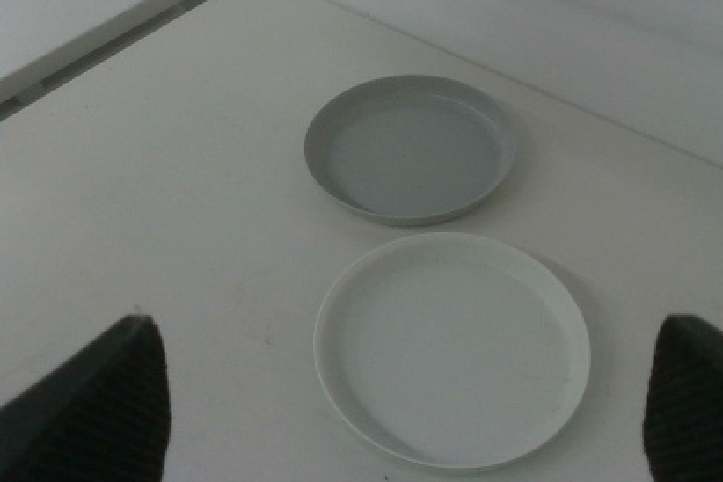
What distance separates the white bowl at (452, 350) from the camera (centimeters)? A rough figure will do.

55

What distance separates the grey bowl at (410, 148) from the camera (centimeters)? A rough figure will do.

72

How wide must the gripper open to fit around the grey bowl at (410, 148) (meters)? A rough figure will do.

0.19

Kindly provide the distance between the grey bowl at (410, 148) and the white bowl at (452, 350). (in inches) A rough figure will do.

9

